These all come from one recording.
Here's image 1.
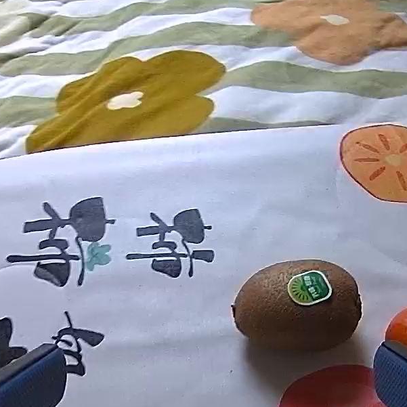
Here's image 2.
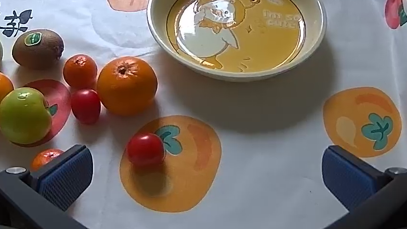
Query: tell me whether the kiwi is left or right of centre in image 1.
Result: Right
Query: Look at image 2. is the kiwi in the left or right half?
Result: Left
